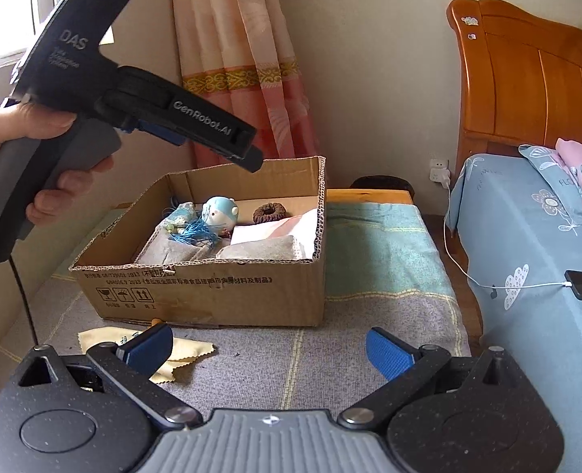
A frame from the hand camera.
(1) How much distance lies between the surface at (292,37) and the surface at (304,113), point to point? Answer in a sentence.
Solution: Taking depth into account, the surface at (292,37) and the surface at (304,113) are 36.6 centimeters apart.
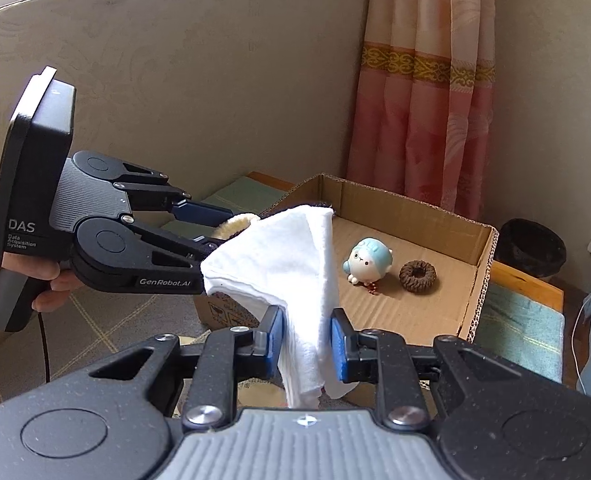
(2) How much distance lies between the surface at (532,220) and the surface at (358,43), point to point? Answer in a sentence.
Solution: Taking depth into account, the surface at (532,220) and the surface at (358,43) are 85.1 centimeters apart.
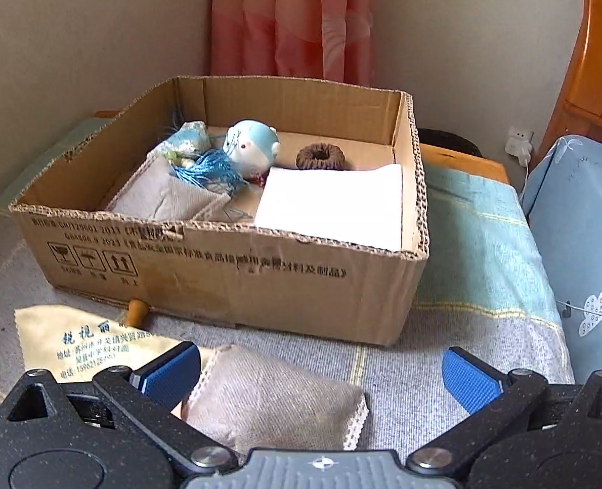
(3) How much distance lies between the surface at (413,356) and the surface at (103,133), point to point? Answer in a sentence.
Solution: Taking depth into account, the surface at (413,356) and the surface at (103,133) are 28.6 centimeters apart.
